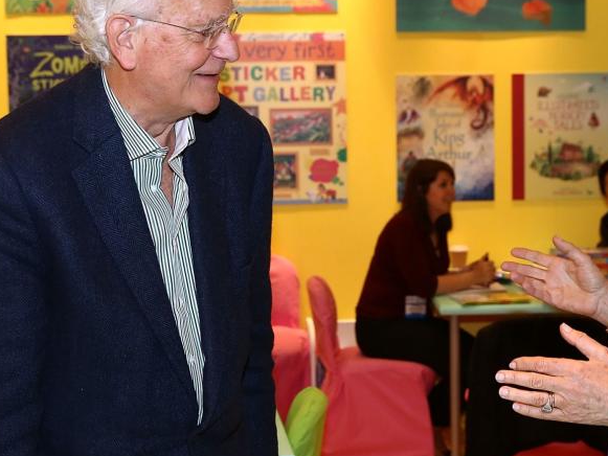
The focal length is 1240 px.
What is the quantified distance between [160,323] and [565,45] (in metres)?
5.51

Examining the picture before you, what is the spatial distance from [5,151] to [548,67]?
18.2 feet

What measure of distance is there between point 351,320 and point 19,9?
2.49 metres

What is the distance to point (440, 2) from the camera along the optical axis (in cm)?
700

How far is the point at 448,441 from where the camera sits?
6.32 metres

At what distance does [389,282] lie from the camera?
6276 mm

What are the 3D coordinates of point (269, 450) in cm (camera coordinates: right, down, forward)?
(-7, 42, 238)

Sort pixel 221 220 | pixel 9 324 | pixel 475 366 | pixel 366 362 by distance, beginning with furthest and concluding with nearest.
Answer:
pixel 366 362
pixel 475 366
pixel 221 220
pixel 9 324

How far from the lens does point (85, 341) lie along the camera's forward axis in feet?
6.34

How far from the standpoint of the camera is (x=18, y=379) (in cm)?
185

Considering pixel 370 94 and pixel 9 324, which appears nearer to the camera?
pixel 9 324

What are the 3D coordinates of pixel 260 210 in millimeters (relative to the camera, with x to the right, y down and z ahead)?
(-80, -32, 2315)

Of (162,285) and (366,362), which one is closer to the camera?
(162,285)

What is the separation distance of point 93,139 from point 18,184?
0.50 feet

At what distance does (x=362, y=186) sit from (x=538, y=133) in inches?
41.5

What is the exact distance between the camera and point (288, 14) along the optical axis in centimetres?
698

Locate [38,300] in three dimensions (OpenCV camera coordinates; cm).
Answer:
(-39, 11, 186)

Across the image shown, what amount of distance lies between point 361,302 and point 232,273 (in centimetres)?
422

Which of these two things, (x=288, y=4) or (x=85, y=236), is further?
(x=288, y=4)

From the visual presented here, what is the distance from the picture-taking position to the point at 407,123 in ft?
23.1

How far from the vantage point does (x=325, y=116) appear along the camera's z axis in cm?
704

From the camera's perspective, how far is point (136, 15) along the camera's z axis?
77.6 inches

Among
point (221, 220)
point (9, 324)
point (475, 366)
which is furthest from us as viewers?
point (475, 366)
